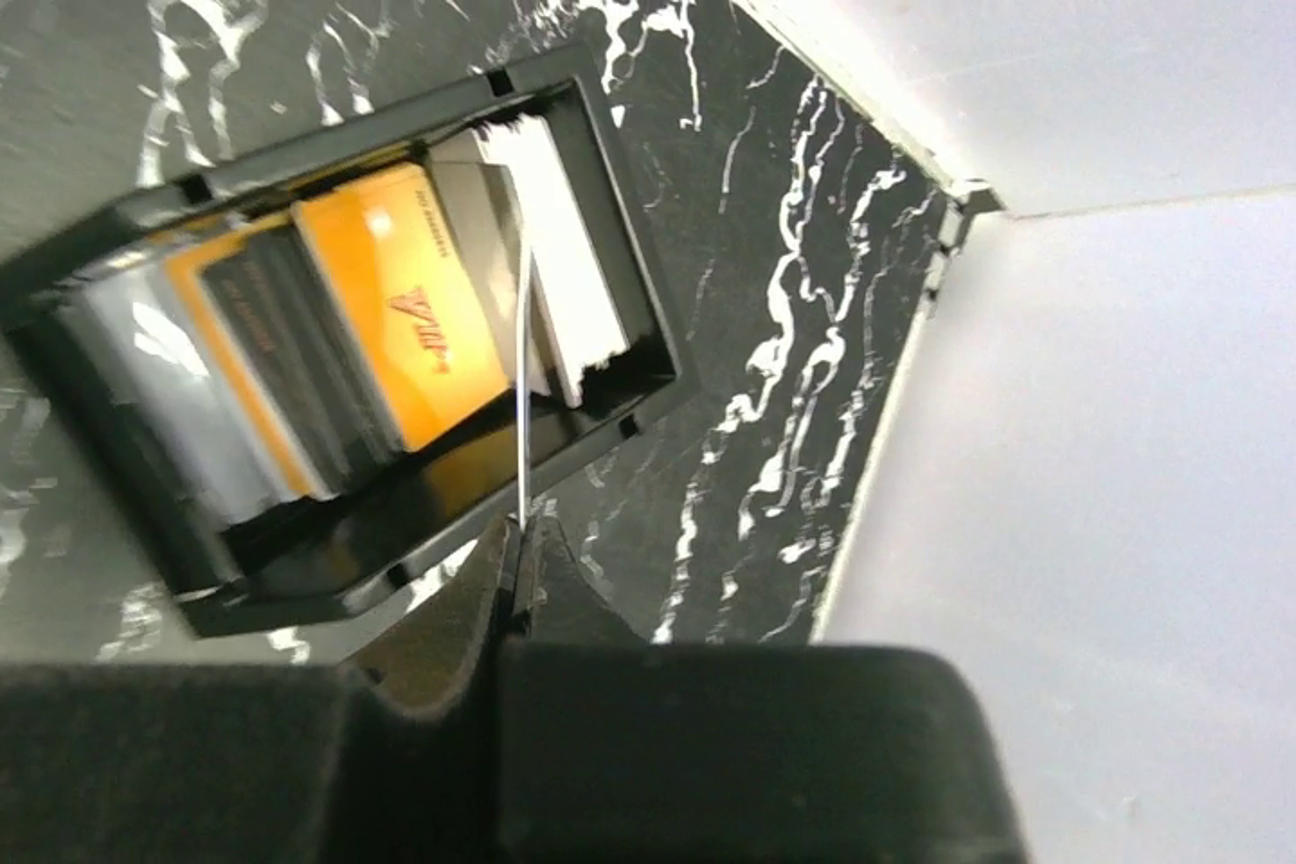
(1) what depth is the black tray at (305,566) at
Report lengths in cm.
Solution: Approximately 23.9 centimetres.
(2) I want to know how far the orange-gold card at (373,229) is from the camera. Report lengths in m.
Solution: It's about 0.267 metres away.
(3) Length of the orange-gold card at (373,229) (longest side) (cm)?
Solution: Roughly 9.1 centimetres at its longest.
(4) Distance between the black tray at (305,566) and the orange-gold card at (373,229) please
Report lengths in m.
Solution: I'd say 0.115 metres.
